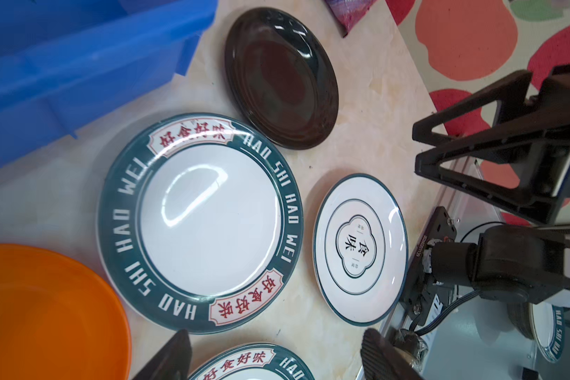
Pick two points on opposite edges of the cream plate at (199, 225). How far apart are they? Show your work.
Physical size ≈ 17.8 cm
Edge pixels: (99, 203), (301, 242)
Size in the image = √((301 - 99)² + (242 - 203)²) = 206 px
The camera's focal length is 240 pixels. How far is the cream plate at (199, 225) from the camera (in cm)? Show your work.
Distance = focal length × physical size / size in the image = 240 × 17.8 / 206 = 20.7 cm
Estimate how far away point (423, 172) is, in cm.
17.0
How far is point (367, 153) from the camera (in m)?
0.354
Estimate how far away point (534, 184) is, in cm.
14.1
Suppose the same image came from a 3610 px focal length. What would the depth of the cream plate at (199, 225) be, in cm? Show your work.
Distance = focal length × physical size / size in the image = 3610 × 17.8 / 206 = 311.9 cm
